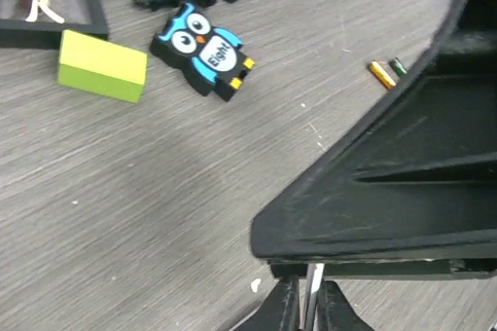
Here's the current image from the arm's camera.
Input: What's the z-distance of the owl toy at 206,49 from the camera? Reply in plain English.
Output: Depth: 336 millimetres.
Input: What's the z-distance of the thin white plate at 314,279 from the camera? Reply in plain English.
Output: Depth: 138 millimetres.
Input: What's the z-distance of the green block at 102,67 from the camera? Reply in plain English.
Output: Depth: 283 millimetres.
